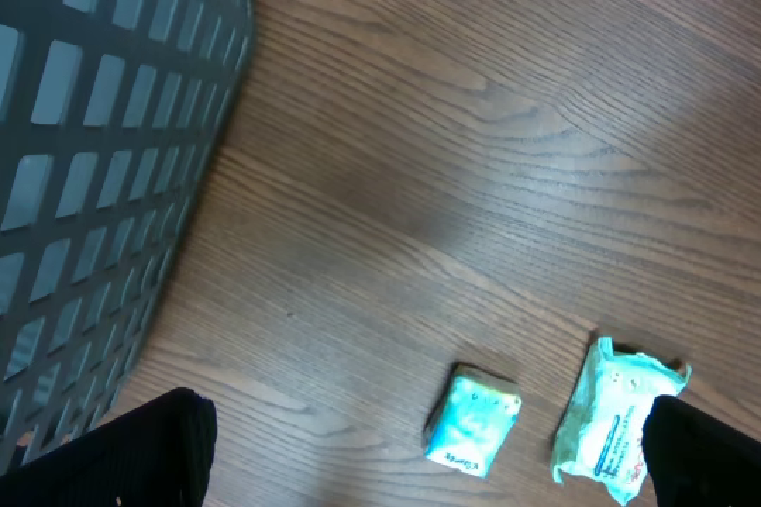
**Question:** how far is the hand from the small teal packet at pixel (474, 420) at the finger tips
Give it in mm. A rough figure will do.
**Answer:** 261 millimetres.

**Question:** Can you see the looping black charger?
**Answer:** No.

